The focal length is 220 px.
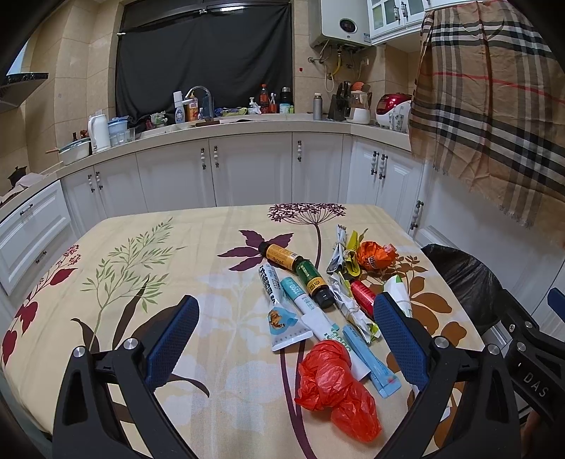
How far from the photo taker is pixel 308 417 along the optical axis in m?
0.135

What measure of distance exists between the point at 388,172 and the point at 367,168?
183 millimetres

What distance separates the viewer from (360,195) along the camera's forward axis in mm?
1136

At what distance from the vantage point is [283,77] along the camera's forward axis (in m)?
1.346

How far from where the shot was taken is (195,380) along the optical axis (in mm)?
160

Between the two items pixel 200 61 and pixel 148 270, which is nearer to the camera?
pixel 148 270

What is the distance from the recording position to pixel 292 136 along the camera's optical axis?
3.470ft

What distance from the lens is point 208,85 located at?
1.276 meters

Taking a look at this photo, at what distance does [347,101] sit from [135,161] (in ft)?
4.579

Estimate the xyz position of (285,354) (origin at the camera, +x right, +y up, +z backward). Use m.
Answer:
(0.000, -0.116, -0.193)

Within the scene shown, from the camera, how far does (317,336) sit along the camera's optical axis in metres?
0.203

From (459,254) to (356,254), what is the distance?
39.4cm

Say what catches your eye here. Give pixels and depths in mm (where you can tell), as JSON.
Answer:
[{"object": "crumpled red plastic bag", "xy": [335, 388], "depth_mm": 124}, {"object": "flowered tablecloth", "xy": [141, 282], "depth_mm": 268}, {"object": "orange wrapper ball", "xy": [374, 254], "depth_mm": 277}, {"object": "cluttered counter", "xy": [226, 117]}, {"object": "red tube", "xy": [361, 296], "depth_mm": 231}]

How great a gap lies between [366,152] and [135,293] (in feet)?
3.646

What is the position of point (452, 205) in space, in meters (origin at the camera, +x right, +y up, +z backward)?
(0.529, 0.101, -0.532)

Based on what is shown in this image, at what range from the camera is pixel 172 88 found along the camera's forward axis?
1.211m

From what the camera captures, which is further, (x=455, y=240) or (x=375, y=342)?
(x=455, y=240)

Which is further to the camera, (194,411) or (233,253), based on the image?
(233,253)
